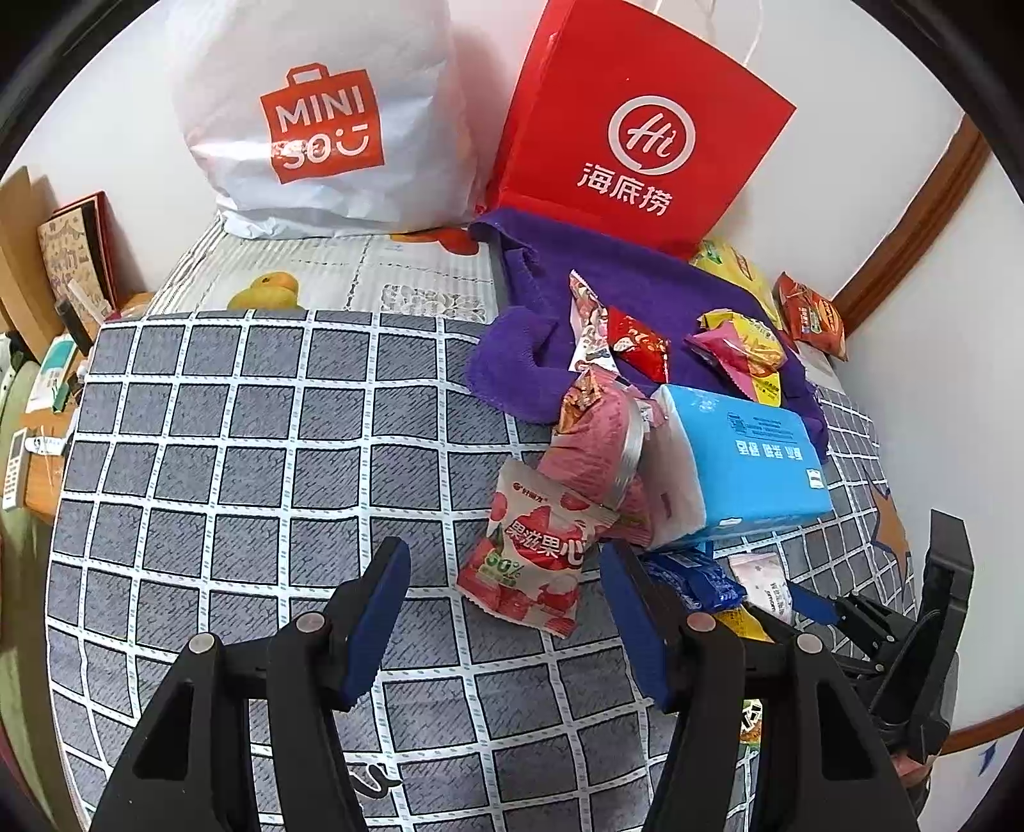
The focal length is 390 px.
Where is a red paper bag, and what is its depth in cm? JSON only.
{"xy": [634, 134], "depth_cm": 25.2}
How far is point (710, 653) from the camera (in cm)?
6.2
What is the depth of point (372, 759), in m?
0.122
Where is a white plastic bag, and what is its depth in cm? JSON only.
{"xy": [353, 128], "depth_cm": 20.1}
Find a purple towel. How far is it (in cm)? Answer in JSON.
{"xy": [517, 371], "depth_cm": 21.5}
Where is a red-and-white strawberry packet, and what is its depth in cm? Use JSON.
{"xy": [520, 573], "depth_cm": 17.1}
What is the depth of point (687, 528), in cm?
18.6
